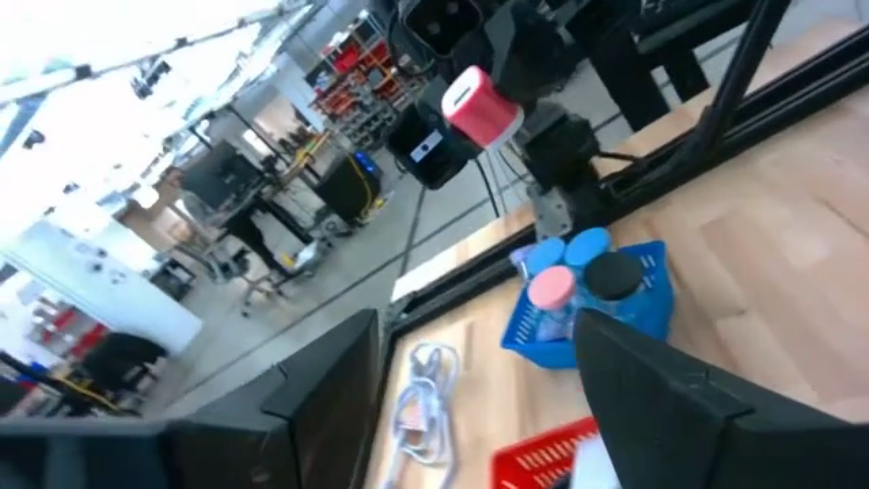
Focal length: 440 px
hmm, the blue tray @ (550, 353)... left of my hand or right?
right
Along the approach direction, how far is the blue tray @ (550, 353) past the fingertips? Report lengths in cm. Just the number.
26.3
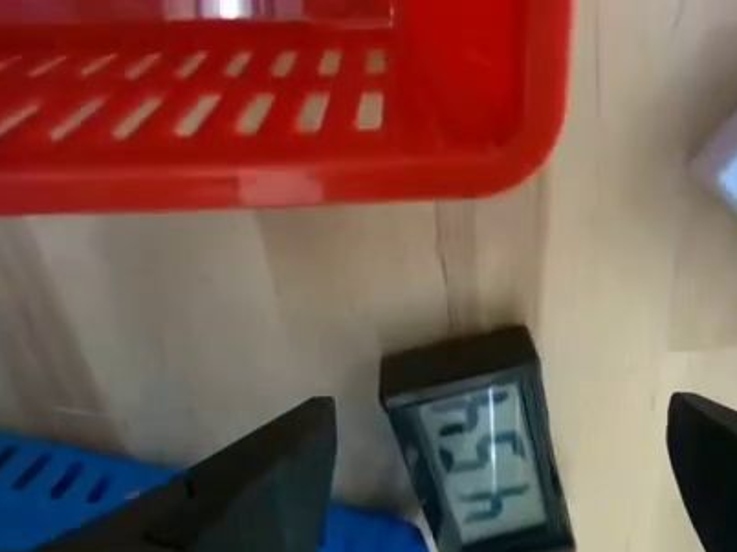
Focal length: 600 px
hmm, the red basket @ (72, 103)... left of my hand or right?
left
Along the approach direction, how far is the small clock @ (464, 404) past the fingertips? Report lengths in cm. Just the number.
2.1
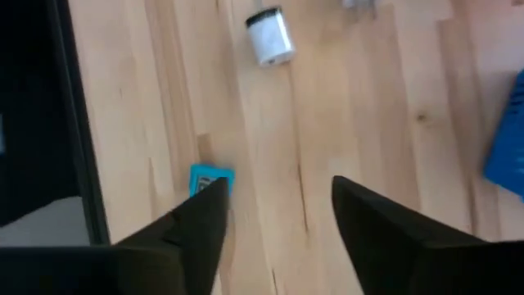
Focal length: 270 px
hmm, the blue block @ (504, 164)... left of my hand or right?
right
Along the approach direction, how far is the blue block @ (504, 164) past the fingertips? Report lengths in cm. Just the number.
7.9
